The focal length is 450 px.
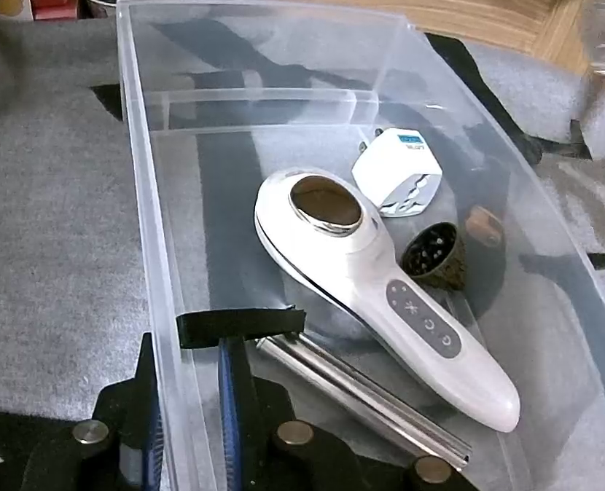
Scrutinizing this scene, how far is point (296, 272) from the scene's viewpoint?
0.18 m

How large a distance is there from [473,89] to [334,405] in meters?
0.31

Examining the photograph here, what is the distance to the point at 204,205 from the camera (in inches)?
8.41

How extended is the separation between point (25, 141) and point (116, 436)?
0.657 feet

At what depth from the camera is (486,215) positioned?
0.20m

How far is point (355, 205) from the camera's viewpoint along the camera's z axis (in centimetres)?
18.5

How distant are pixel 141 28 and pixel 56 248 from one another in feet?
0.38

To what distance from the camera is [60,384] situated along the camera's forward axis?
0.14 meters

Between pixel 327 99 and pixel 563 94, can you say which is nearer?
pixel 327 99

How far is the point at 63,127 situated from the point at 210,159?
0.282ft

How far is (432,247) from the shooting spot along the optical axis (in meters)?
0.21

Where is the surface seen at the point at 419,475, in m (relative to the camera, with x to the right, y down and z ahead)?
(0.023, 0.041, 0.071)

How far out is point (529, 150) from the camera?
32.8 centimetres

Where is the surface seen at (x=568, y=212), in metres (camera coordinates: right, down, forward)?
(0.205, -0.023, 0.295)

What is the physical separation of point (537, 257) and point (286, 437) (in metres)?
0.14

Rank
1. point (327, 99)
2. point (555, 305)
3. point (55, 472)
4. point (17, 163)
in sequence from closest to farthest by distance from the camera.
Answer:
point (55, 472) < point (555, 305) < point (17, 163) < point (327, 99)

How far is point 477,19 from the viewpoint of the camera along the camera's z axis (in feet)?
1.47

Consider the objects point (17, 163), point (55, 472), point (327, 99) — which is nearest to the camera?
point (55, 472)

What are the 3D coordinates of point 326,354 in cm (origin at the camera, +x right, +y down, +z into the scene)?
(1.0, 4.1, 16.6)

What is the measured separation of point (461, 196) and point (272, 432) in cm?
17.0

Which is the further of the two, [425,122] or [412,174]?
[425,122]

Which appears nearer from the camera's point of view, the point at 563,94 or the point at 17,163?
the point at 17,163

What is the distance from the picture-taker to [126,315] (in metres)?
0.17
